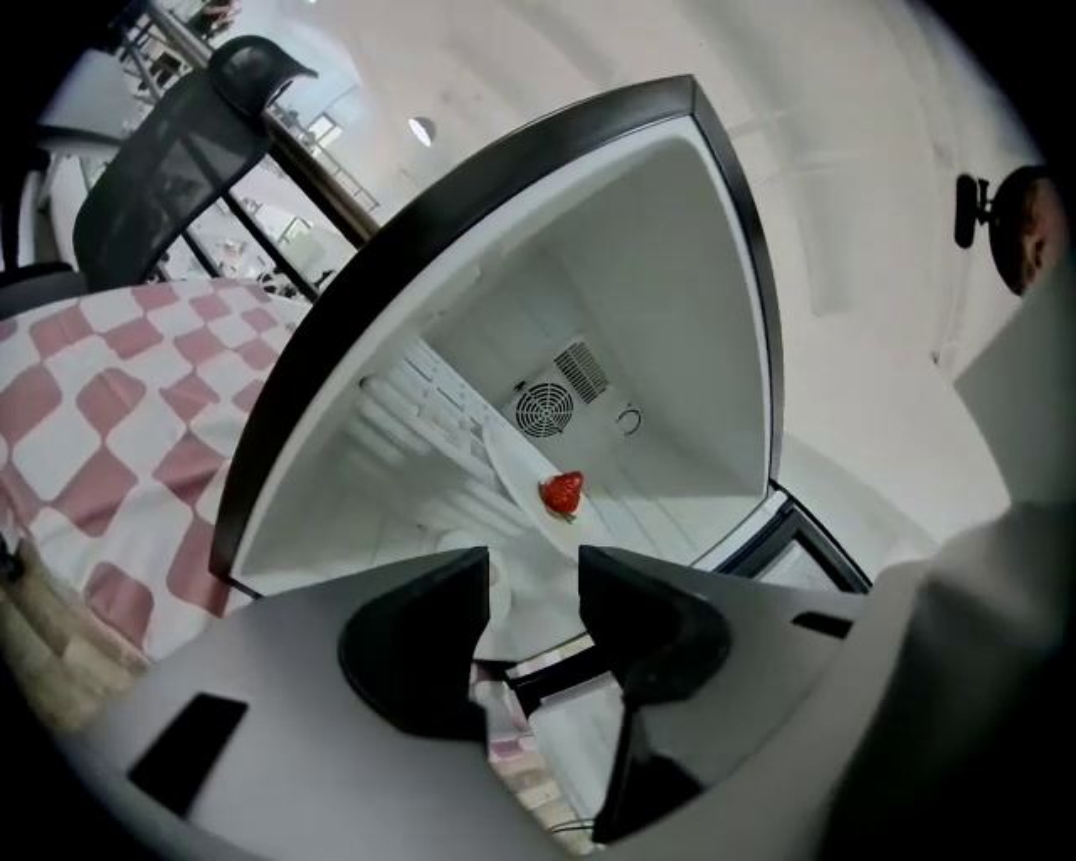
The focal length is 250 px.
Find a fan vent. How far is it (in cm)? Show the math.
Position in the image: (545, 409)
Edges: (516, 410), (572, 410)
Span in pixels = 572 - 516 = 56 px
Physical span: about 7.8 cm
Depth = focal length * physical span / span in pixels = 250 * 7.8 / 56 = 34.8 cm
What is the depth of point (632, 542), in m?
0.324
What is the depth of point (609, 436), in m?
0.403
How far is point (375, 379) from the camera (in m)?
0.118
